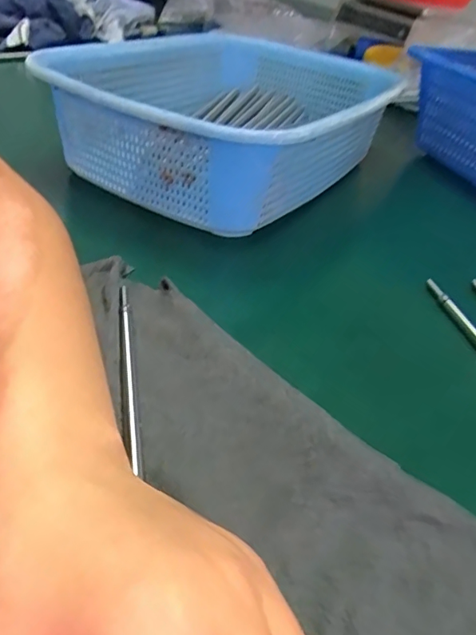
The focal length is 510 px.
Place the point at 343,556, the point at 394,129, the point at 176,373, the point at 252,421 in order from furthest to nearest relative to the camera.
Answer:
the point at 394,129
the point at 176,373
the point at 252,421
the point at 343,556

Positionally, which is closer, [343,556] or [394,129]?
[343,556]

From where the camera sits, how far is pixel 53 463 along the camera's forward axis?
0.16 metres

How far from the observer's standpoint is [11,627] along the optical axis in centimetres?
12.9

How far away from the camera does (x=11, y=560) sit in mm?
135

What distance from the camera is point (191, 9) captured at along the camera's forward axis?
95.8 cm

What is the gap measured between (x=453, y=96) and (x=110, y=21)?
1.865ft

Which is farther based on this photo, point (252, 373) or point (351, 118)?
point (351, 118)

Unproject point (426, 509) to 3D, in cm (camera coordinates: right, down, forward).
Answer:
(7.6, 7.8, 20.5)

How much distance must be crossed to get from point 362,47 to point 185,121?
58.5 centimetres

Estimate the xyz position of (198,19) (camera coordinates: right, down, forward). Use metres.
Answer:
(-0.075, -0.562, 0.957)

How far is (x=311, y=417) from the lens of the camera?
234 millimetres

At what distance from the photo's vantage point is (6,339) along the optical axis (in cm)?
19.5

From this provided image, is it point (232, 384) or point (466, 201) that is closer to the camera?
point (232, 384)

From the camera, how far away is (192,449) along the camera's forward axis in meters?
0.23

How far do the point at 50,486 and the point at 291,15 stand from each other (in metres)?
1.02

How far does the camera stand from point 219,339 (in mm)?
280

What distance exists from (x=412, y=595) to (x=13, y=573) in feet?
0.46

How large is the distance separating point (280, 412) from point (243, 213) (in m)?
0.18

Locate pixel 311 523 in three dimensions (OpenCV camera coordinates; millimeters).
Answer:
(29, 82, 202)

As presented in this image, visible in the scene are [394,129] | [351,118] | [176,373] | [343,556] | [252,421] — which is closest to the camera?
[343,556]

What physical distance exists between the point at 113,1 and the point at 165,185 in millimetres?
716

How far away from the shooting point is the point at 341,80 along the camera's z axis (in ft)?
1.69
